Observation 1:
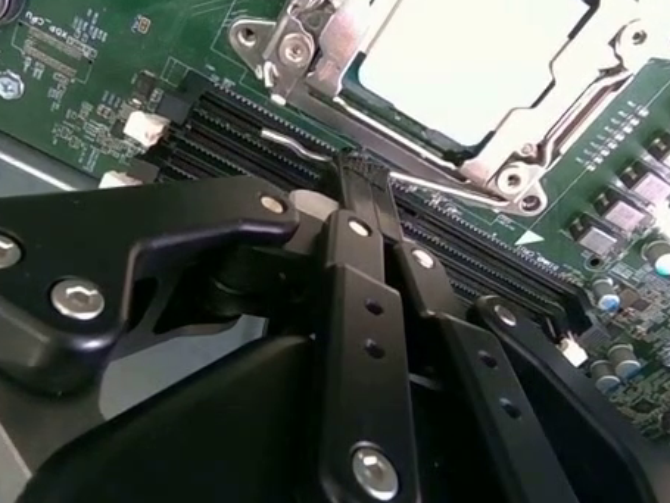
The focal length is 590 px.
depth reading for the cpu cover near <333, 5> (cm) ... 14
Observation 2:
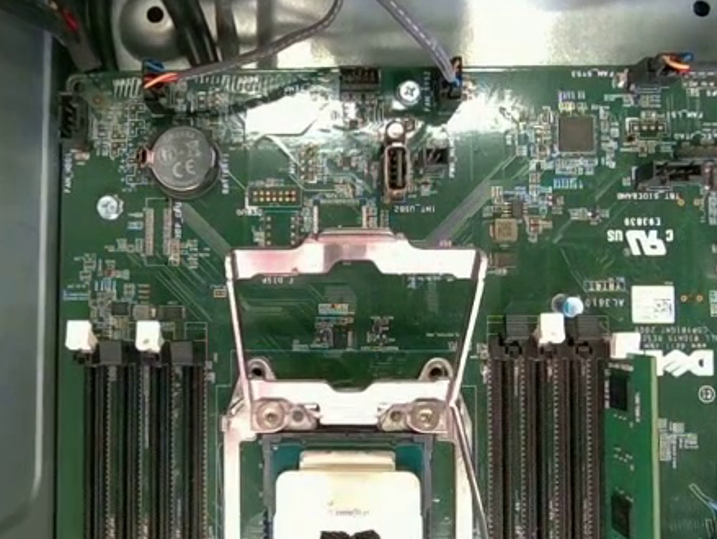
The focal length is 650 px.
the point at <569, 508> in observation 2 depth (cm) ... 20
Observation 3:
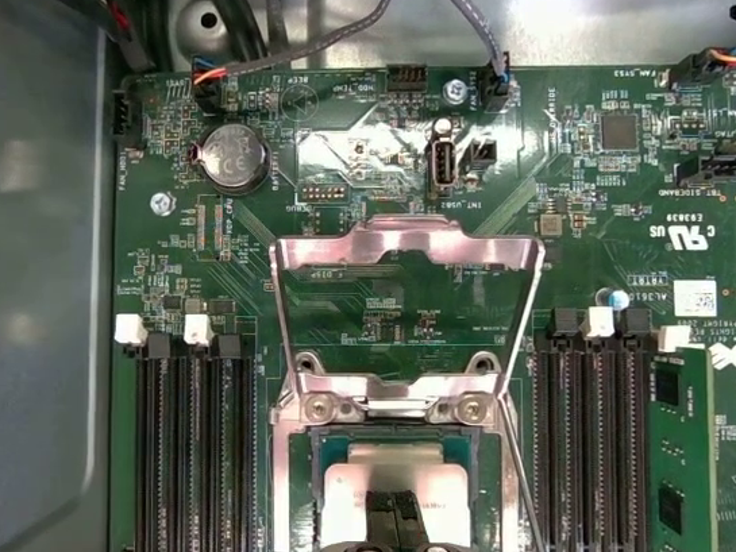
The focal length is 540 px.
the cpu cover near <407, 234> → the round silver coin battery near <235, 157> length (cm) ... 8
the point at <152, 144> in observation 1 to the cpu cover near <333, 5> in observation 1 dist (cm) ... 6
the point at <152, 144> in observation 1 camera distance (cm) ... 15
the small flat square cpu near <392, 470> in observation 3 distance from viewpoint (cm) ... 16
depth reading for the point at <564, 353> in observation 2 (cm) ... 20
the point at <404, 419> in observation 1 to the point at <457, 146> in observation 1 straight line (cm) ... 10
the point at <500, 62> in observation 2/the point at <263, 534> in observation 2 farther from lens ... point at <500, 62> in observation 2
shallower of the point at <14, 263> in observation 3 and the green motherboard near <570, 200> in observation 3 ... point at <14, 263> in observation 3
